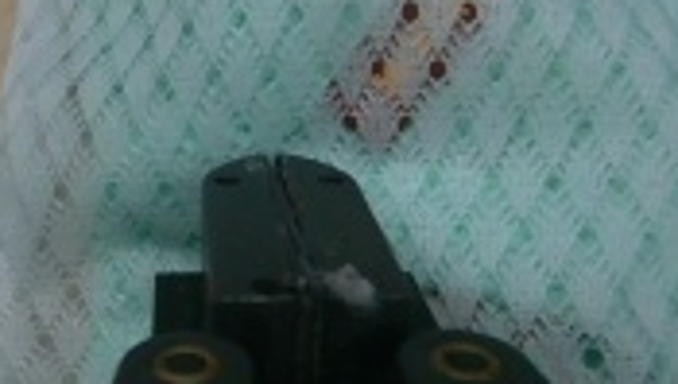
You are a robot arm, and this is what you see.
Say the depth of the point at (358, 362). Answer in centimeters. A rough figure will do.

approximately 8cm

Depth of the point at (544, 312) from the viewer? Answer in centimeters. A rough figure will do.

approximately 12cm

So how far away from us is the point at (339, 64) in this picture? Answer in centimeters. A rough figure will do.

approximately 13cm

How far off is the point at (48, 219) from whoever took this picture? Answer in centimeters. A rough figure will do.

approximately 11cm

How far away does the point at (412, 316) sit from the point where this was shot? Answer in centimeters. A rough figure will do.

approximately 8cm

